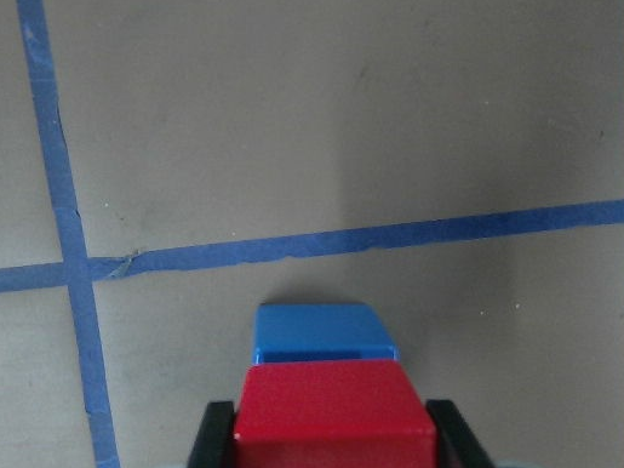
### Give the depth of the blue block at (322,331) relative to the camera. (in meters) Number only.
0.205

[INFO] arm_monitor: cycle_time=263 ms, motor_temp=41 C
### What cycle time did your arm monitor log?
The logged cycle time is 263 ms.

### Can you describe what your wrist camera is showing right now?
I'm looking down at a plain grey surface marked with blue tape. Near the bottom of the view, a red block sits between the dark fingers of my gripper, with a blue block just beyond it.

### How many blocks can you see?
Two blocks.

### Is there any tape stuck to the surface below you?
Yes, there is tape on the surface.

